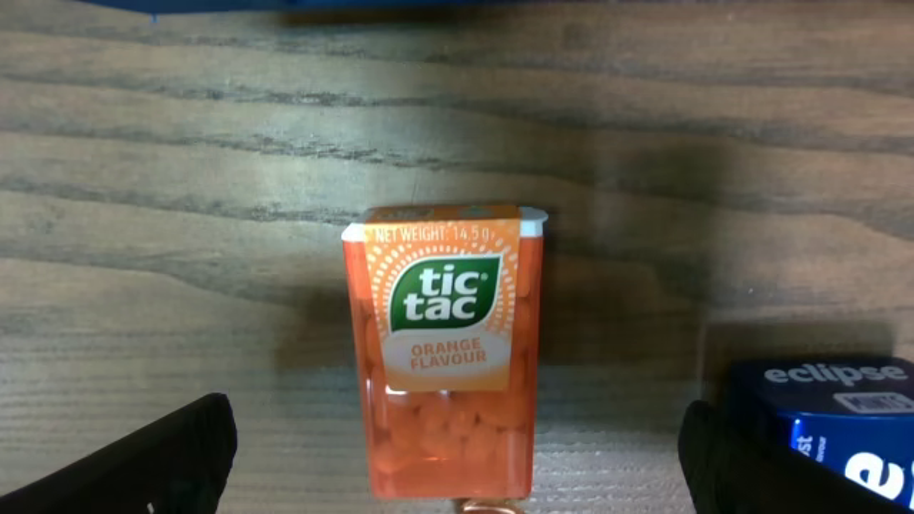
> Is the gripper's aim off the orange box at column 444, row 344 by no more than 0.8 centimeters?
No
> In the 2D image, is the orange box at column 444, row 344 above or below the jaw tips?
Above
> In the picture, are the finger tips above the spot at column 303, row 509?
Yes
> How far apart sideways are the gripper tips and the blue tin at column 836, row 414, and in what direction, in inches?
2.8 to the right
